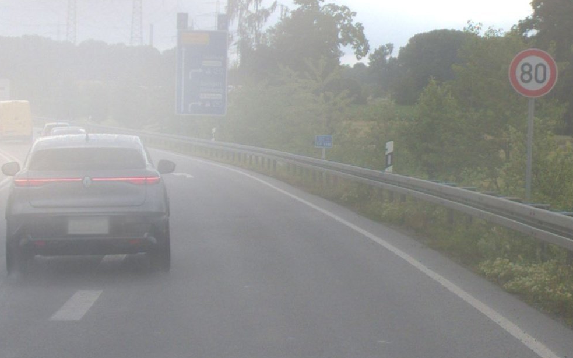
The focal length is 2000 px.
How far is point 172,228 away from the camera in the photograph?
66.3 ft

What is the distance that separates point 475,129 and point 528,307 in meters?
47.3

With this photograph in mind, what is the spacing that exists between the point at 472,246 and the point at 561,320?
30.1 feet

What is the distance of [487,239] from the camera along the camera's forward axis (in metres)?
25.0

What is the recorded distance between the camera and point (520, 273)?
20701mm

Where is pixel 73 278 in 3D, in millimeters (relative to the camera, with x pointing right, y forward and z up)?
(-2155, 20222, -1004)

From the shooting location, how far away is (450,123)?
73.2 metres

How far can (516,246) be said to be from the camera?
22917 millimetres

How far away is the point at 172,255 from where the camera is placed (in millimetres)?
20270

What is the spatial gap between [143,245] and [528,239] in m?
5.09

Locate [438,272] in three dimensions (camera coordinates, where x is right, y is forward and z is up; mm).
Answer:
(1594, 20961, -976)

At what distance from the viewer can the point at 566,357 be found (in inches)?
526

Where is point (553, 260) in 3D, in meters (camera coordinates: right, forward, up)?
(2.87, 21.49, -0.87)

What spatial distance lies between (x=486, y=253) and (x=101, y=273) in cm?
489

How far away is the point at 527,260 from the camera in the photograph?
73.9ft

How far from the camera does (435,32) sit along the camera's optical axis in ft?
80.5

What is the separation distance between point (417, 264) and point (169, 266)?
11.0ft

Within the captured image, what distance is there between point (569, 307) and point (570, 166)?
113 ft
